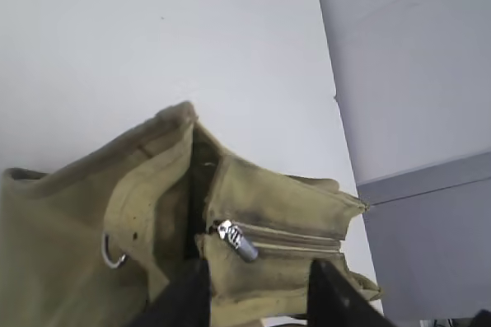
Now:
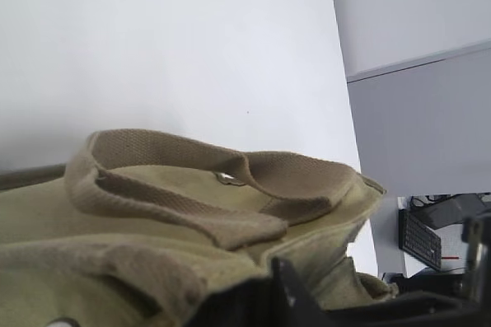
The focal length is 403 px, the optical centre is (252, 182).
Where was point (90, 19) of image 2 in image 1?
[175, 84]
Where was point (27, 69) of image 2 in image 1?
[137, 101]
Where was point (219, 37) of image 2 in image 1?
[251, 117]
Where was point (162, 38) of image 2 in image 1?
[215, 106]
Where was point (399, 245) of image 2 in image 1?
out of view
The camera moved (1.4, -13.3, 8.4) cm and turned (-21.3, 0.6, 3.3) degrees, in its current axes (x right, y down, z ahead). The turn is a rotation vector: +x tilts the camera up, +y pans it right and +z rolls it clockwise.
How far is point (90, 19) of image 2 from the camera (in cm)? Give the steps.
Match in image 1: (175, 84)
Lens distortion: small
Corrected for the turn = (175, 84) rotated by (21.3, -0.6, -3.3) degrees = (145, -94)
Disparity in y = -94 − 19 = -113 px
Pixels from centre = -94 − 182 = -276 px
Depth = (focal length × move down − pixels from centre × move ahead) ÷ disparity = (403 × (-13.3) − (-276) × 8.4) ÷ (-113) = (-5359.9 − (-2318.4)) ÷ (-113) = -3041.5 ÷ (-113) = 26.9 cm
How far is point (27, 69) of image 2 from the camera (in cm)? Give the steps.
Match in image 1: (137, 101)
Lens distortion: small
Corrected for the turn = (137, 101) rotated by (21.3, -0.6, -3.3) degrees = (103, -68)
Disparity in y = -68 − 69 = -137 px
Pixels from centre = -68 − 182 = -250 px
Depth = (focal length × move down − pixels from centre × move ahead) ÷ disparity = (403 × (-13.3) − (-250) × 8.4) ÷ (-137) = (-5359.9 − (-2100)) ÷ (-137) = -3259.9 ÷ (-137) = 23.8 cm
